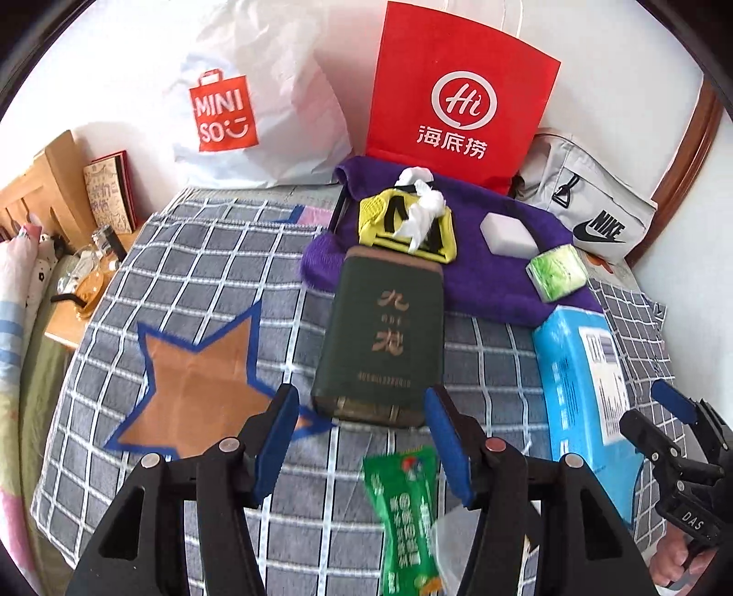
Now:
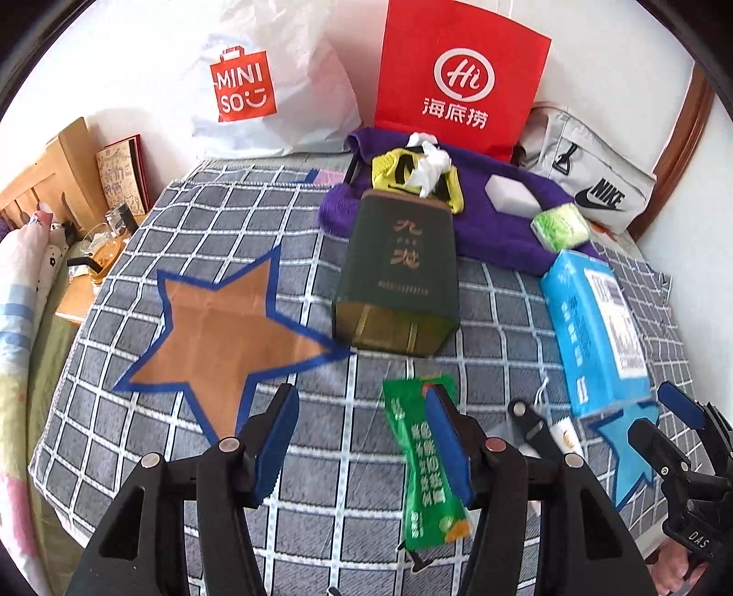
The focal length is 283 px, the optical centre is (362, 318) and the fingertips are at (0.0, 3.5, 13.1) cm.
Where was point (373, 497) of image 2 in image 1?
[353, 558]
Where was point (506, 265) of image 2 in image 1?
[498, 319]
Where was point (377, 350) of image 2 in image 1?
[359, 421]
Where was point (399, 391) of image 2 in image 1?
[379, 467]
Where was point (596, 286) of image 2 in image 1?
[589, 346]
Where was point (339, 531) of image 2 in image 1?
[322, 586]
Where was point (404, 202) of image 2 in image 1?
[391, 263]
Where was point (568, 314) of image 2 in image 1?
[558, 376]
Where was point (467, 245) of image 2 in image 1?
[457, 303]
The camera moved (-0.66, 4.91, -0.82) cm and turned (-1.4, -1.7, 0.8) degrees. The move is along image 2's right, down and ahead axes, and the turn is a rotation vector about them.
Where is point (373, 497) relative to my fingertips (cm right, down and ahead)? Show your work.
Match in image 1: (353, 558)
Lens distortion: too large to triangulate
Depth ~ 15.6 cm
Right of the camera ~ 0.7 cm
Down from the camera ~ 11.5 cm
Offset = (right, down, depth) - fingertips = (0.7, 11.5, 15.6) - (0.0, 3.5, 13.1) = (0.7, 8.0, 2.5) cm
Between the fingers? no
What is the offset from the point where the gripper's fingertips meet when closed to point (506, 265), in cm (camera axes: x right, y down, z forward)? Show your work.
Match in image 1: (498, 319)
Lens distortion: too large to triangulate
Depth ~ 26.8 cm
Right of the camera ~ 15.3 cm
Down from the camera ~ -5.6 cm
Offset = (right, down, depth) - fingertips = (15.3, -5.6, 26.8) - (0.0, 3.5, 13.1) = (15.3, -9.1, 13.7) cm
Between the fingers? no
